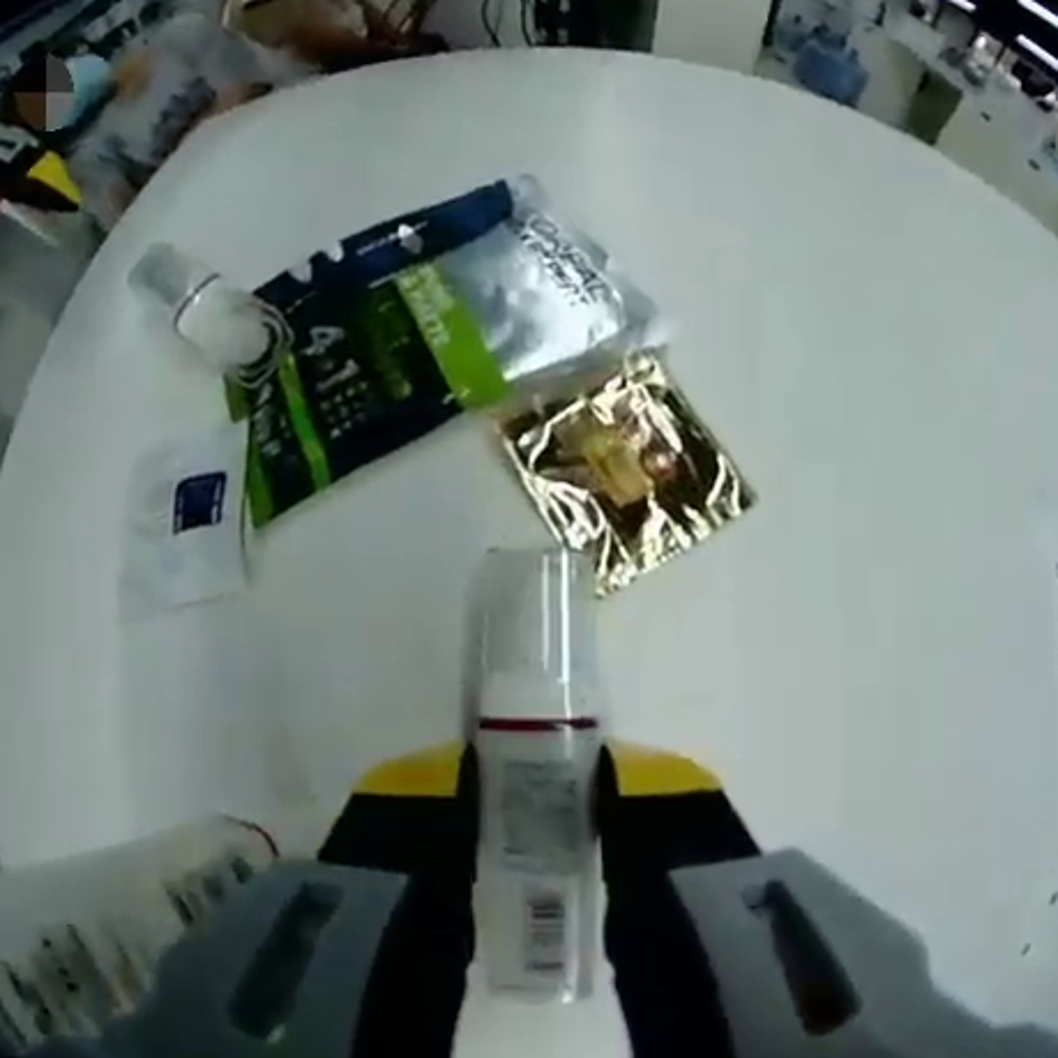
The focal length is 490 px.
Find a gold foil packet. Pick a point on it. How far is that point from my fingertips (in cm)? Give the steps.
Where the fingertips would meet: pixel (582, 731), depth ≈ 12.8 cm
Gold foil packet: pixel (630, 480), depth ≈ 14.2 cm
Ahead = object depth - fingertip depth = 14.2 - 12.8 = 1.4 cm
Right of the fingertips ≈ 1.5 cm
Down from the fingertips ≈ -7.1 cm
Total distance = √(ahead² + right² + down²) = √(1.4² + 1.5² + (-7.1)²) = 7.4 cm
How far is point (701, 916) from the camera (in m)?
0.046
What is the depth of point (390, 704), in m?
0.126
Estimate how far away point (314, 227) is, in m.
0.180
